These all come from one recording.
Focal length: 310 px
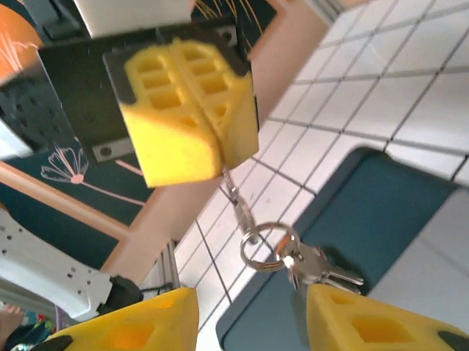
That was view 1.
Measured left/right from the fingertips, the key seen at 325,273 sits 38mm to the right.
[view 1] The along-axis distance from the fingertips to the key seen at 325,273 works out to 49mm.
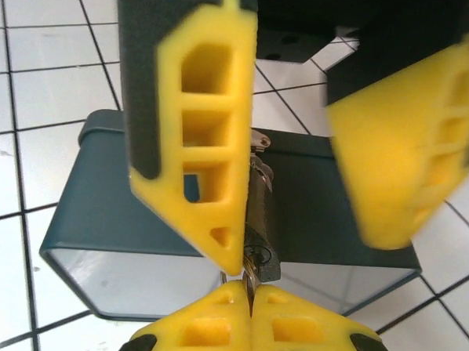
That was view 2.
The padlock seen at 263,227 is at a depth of 102mm.
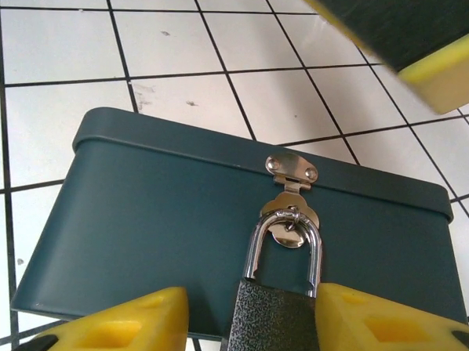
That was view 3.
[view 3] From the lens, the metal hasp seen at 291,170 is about 129mm away.
